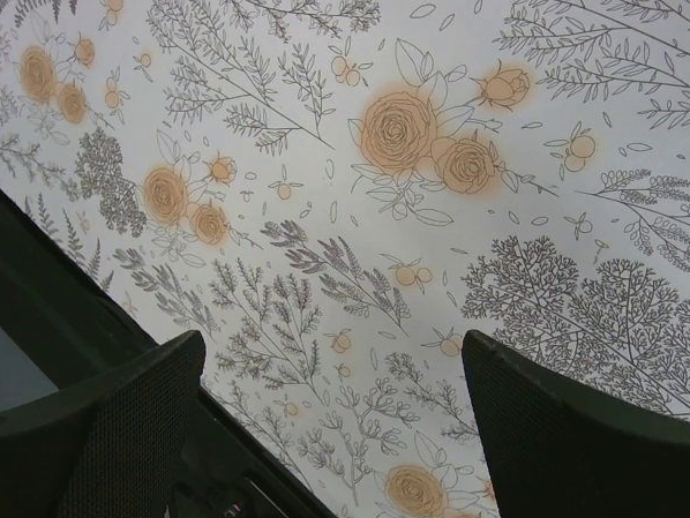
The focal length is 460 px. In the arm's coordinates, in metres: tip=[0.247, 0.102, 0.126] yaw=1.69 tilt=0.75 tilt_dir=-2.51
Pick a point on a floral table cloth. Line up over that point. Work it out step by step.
Floral table cloth: at (339, 185)
Going straight down, the gripper lands at: (421, 272)
Offset right in the picture ≈ -0.050 m
Offset up in the picture ≈ 0.046 m
Picture right, in the arm's axes = (cos(yaw), sin(yaw)) = (cos(1.69), sin(1.69)) = (-0.119, 0.993)
Picture up, in the arm's axes = (-sin(yaw), cos(yaw)) = (-0.993, -0.119)
Move = offset right × picture right + offset up × picture up = -0.050 × (-0.119, 0.993) + 0.046 × (-0.993, -0.119) = (-0.040, -0.055) m
New position = tip + move = (0.247, 0.102) + (-0.040, -0.055) = (0.207, 0.047) m
Length of the move = √((-0.040)² + (-0.055)²) = 0.068 m
Lined up before the move (within 0.02 m)? 0.068 ≥ 0.02, so no
